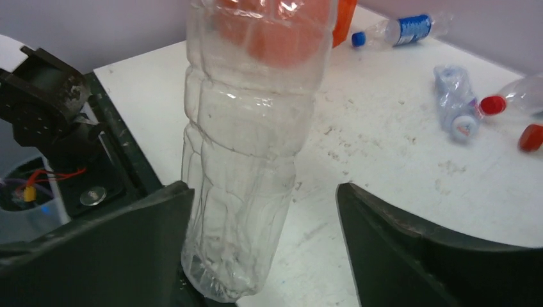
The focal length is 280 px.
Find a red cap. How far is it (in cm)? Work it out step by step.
Pixel: (530, 142)
Endpoints: (530, 125), (530, 151)
Apparent span = 151 - 125 = 26 px
Physical span: about 4.0 cm
Distance = focal length * physical span / apparent span = 280 * 4.0 / 26 = 43.1 cm
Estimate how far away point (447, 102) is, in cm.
46.8
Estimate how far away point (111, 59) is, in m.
0.62
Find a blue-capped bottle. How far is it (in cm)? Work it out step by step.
Pixel: (394, 32)
Endpoints: (400, 19), (404, 44)
Apparent span = sqrt((404 - 400)^2 + (44 - 19)^2) = 25 px
Physical span: about 5.4 cm
Distance = focal length * physical span / apparent span = 280 * 5.4 / 25 = 60.5 cm
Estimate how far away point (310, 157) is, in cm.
41.3
